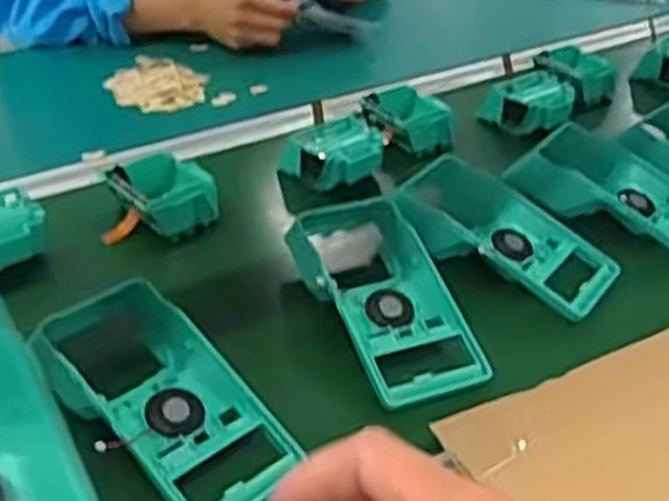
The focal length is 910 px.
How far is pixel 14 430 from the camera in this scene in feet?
1.262

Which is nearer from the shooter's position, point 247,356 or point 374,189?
point 247,356

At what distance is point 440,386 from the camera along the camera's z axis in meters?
0.593

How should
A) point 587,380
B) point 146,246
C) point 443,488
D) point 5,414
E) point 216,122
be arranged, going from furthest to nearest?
1. point 216,122
2. point 146,246
3. point 587,380
4. point 5,414
5. point 443,488

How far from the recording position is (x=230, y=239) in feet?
2.455

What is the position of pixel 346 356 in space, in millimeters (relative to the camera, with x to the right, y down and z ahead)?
(8, 73, 621)

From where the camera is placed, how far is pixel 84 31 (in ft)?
3.535

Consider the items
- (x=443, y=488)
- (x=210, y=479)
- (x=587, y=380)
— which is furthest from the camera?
(x=587, y=380)

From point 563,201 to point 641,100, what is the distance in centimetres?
34.8

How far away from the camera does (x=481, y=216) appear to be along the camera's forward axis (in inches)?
29.72

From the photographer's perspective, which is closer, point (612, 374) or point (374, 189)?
point (612, 374)

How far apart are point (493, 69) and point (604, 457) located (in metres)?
0.558

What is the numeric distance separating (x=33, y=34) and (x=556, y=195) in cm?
65.0

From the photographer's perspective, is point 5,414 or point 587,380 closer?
point 5,414

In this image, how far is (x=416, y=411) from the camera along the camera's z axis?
0.583m

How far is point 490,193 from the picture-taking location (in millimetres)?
753

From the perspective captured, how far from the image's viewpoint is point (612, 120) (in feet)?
3.399

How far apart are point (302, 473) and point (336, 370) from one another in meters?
0.306

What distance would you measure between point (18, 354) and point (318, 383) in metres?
0.246

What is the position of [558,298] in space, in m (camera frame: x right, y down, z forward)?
(0.166, 0.036, 0.669)

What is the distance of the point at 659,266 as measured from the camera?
0.754m

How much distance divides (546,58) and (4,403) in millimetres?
802

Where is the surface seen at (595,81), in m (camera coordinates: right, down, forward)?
(0.288, -0.187, 0.995)
